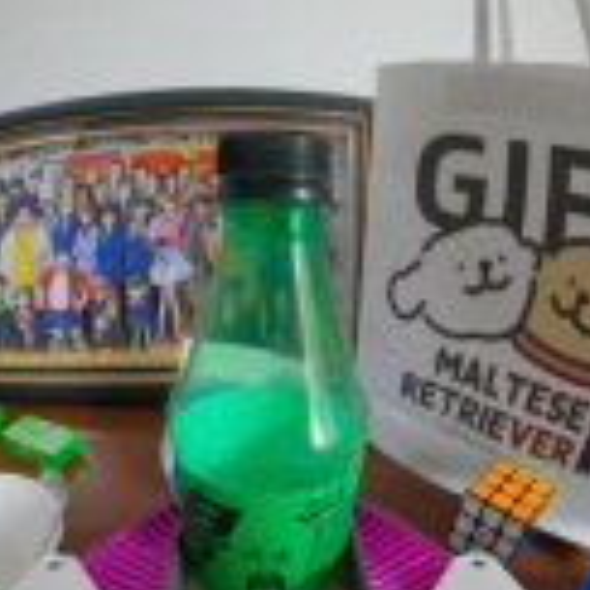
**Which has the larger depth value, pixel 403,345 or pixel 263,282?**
Pixel 403,345

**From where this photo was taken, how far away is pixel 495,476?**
26.0 centimetres

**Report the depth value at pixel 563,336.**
25.2 centimetres

